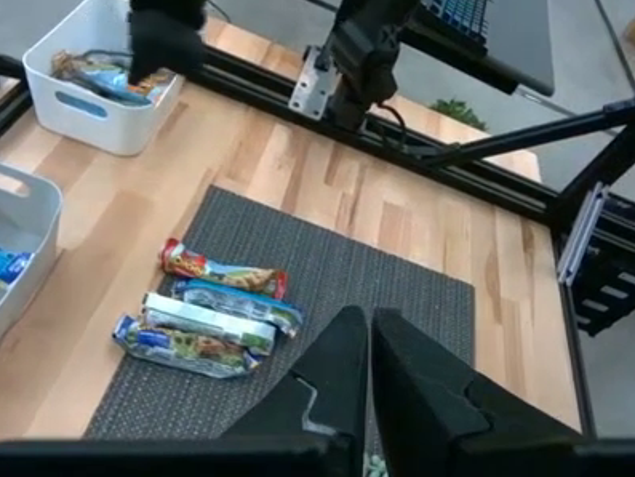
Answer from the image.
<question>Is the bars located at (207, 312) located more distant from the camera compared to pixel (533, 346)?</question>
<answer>No</answer>
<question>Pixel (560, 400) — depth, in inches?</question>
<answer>About 23.7 in</answer>
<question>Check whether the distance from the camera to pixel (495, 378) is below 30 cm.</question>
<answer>No</answer>
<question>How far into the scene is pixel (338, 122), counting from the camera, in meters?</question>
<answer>About 0.740 m</answer>
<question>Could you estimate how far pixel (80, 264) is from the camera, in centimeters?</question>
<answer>About 50.8 cm</answer>
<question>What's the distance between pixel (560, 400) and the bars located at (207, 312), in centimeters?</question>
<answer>About 42.3 cm</answer>
